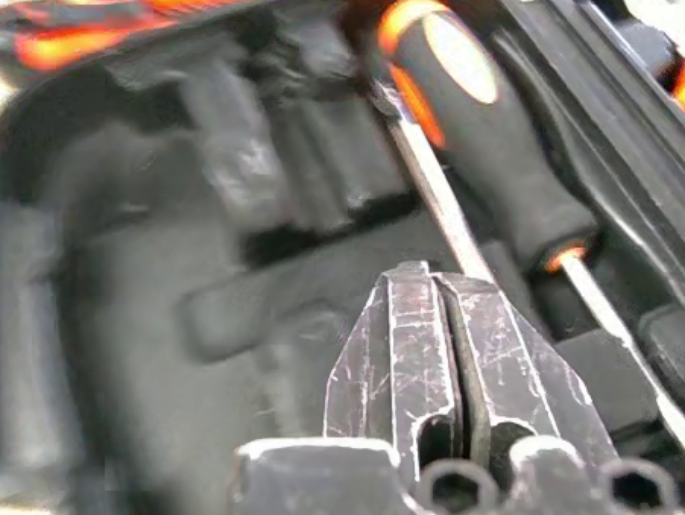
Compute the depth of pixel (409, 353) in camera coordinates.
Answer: ~0.073 metres
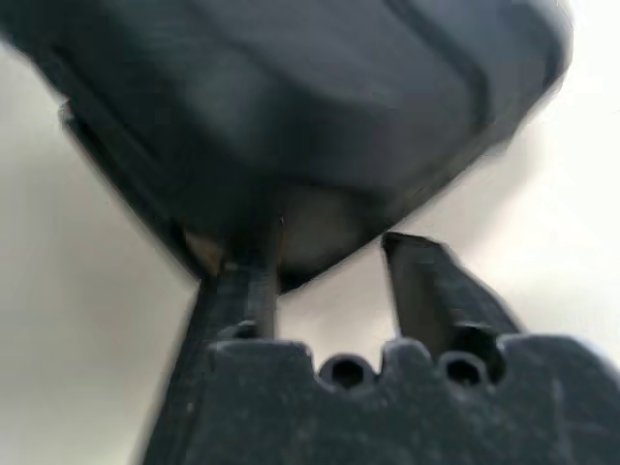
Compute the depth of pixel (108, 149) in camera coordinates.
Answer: ~0.126 metres
